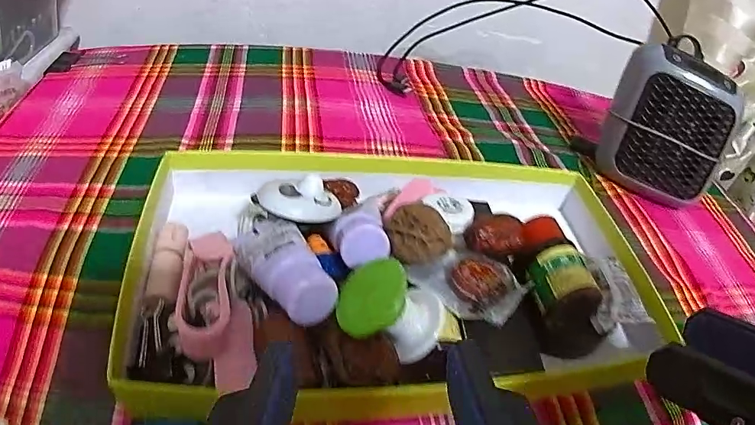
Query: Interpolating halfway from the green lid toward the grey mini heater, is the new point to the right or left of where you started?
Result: Right
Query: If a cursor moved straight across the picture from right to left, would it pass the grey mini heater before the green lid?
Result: Yes
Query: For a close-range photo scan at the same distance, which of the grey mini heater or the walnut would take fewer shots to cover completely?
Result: The walnut
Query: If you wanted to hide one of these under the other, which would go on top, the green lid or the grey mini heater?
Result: The grey mini heater
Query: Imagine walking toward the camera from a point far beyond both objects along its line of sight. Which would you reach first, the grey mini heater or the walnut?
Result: The grey mini heater
